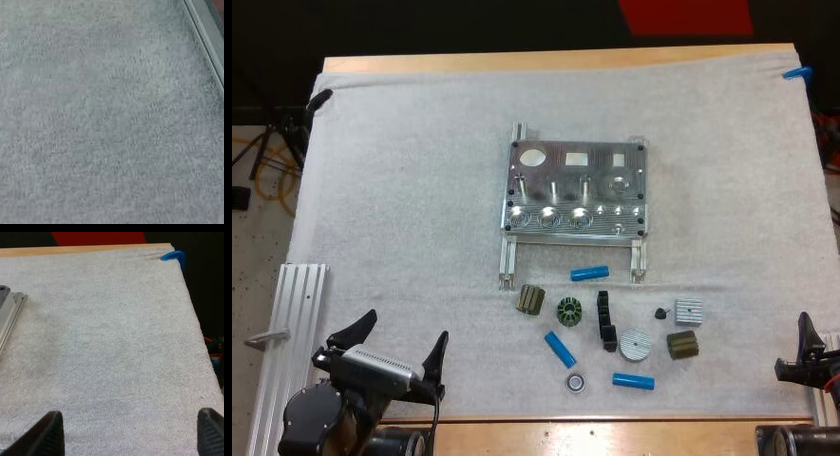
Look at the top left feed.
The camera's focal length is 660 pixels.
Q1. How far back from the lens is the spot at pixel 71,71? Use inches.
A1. 18.7 inches

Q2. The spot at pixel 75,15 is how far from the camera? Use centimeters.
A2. 52.0 centimeters

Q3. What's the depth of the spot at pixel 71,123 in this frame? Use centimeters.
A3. 43.7 centimeters

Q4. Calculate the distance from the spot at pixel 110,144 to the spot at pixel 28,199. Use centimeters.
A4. 6.1 centimeters

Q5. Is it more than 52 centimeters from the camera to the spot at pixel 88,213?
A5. nope

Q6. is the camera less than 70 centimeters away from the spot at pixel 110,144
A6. yep

